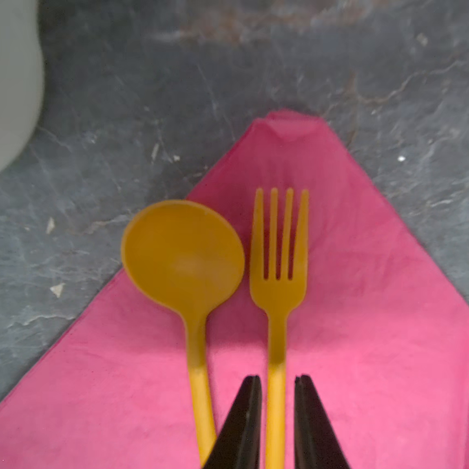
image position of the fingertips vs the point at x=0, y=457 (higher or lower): Higher.
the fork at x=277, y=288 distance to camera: 10cm.
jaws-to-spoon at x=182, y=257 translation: Left by 3cm / up by 4cm / forward by 2cm.
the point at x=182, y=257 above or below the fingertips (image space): Above.
